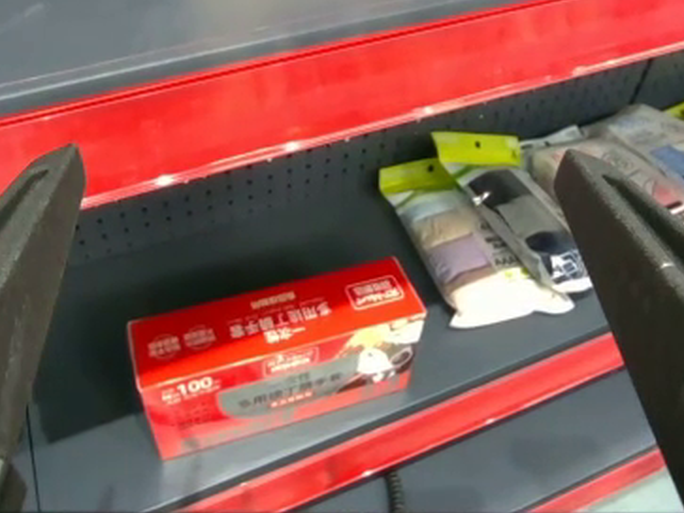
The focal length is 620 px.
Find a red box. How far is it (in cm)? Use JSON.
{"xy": [276, 355], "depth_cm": 49.6}
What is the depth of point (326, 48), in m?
0.257
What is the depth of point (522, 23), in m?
0.281
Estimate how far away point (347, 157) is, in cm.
78.8
